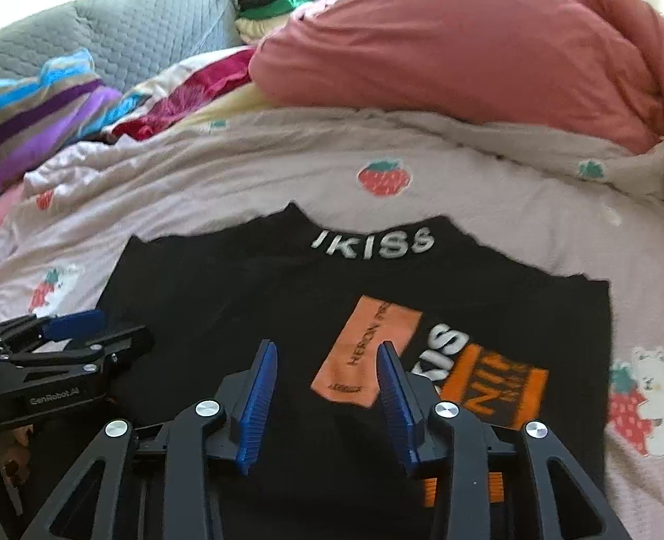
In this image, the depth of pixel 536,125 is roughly 0.29 metres.
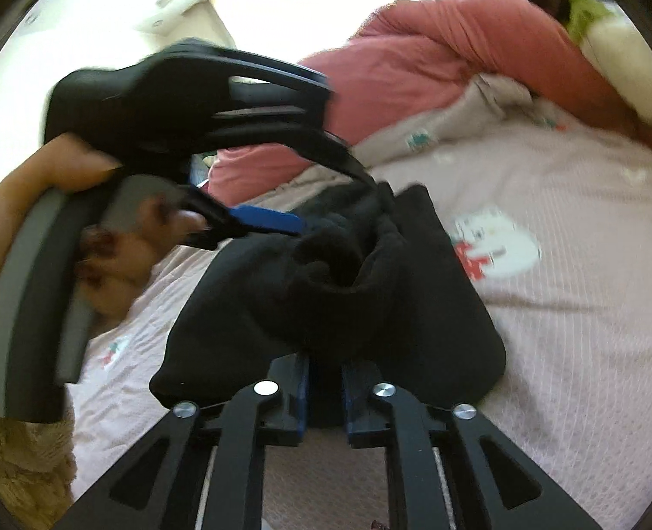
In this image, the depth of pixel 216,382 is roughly 0.12 metres.
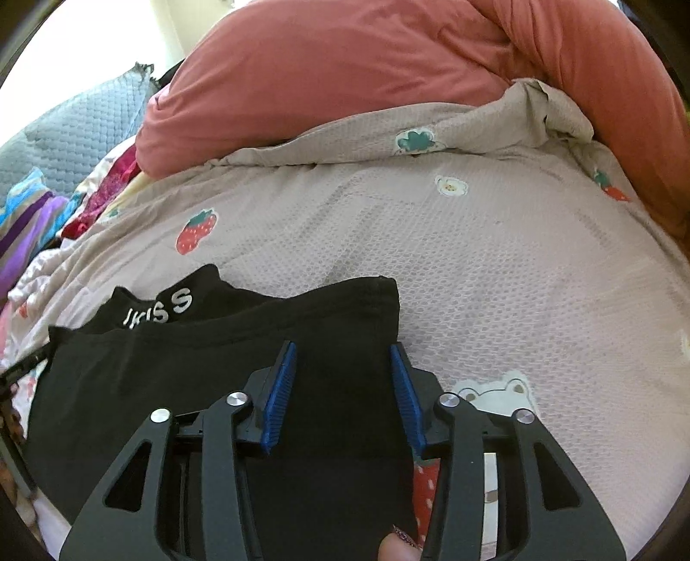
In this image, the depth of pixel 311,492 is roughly 0.08 metres.
